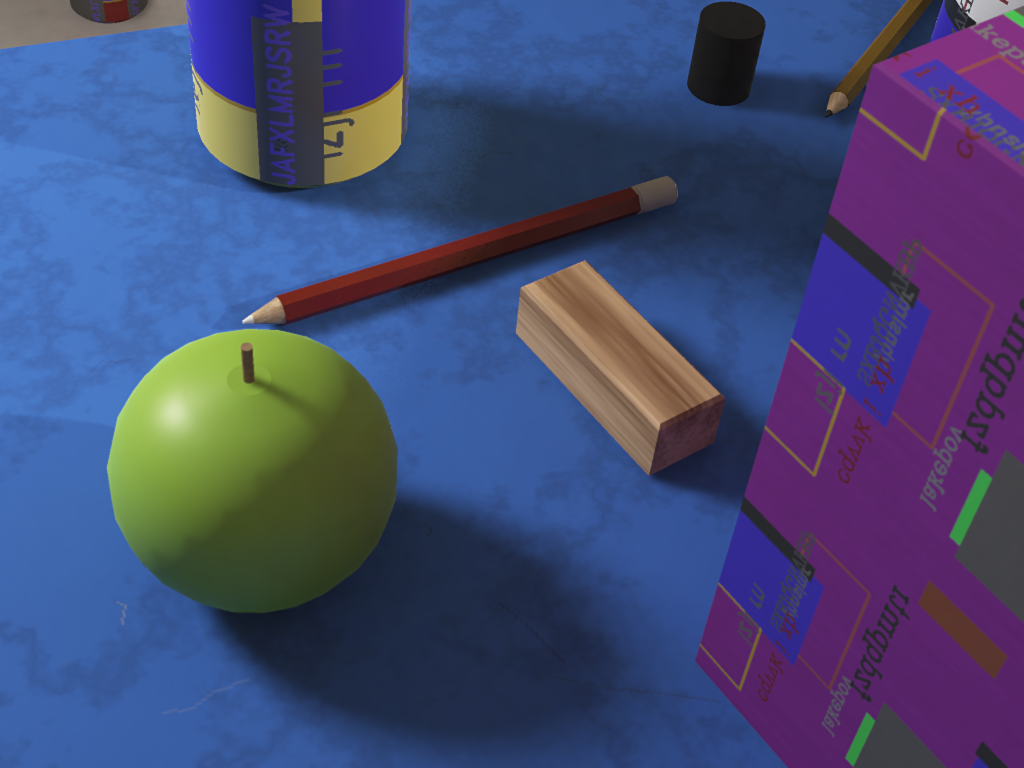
need width of the block at x=619, y=367
In centimeters, please. Reply in plain English.
Just about 2.8 cm.
How far is the block at x=619, y=367 from where the picture was taken in centimeters? Reply in plain English.
The camera is 39.7 cm from the block at x=619, y=367.
In three-dimensional space, how far apart are the block at x=619, y=367 and the pencil at x=464, y=253 in centimeters? Reply in plain English.
Approximately 7.0 cm.
